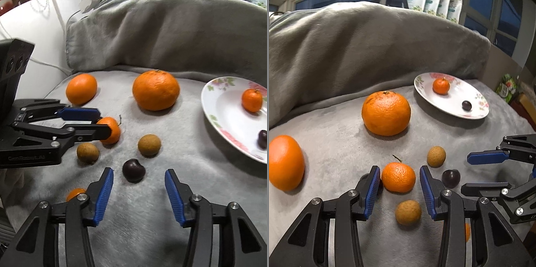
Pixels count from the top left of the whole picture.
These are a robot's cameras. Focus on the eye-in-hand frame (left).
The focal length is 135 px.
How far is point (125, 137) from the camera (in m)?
0.183
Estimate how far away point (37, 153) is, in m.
0.080
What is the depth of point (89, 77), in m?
0.253
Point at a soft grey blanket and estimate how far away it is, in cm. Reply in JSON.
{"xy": [144, 221], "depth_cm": 10.9}
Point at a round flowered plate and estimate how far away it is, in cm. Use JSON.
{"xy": [224, 122], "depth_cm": 15.3}
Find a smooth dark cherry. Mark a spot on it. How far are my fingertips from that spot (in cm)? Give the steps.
Where the fingertips would meet: at (138, 174), depth ≈ 12.9 cm
Smooth dark cherry: at (133, 170), depth ≈ 13.4 cm
Forward = object depth - fingertip depth = 13.4 - 12.9 = 0.5 cm
Right of the fingertips ≈ -0.5 cm
Down from the fingertips ≈ -0.3 cm
Total distance = sqrt(forward^2 + right^2 + down^2) = sqrt(0.5^2 + (-0.5)^2 + (-0.3)^2) = 0.8 cm
